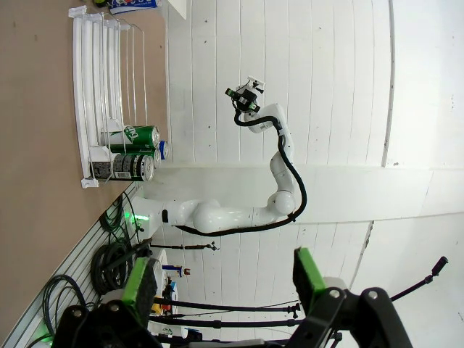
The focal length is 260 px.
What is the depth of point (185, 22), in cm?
181.5
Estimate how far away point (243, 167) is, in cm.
220.8
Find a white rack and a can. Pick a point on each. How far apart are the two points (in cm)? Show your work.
White rack: at (97, 32), depth ≈ 48.6 cm
Can: at (129, 167), depth ≈ 50.5 cm
Offset across the image ≈ 32.9 cm
Depth offset = 50.5 - 48.6 = 1.9 cm
Straight-line distance = sqrt(offset across the image^2 + depth offset^2) = sqrt(32.9^2 + 1.9^2) = 33.0 cm
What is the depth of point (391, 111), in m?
2.037
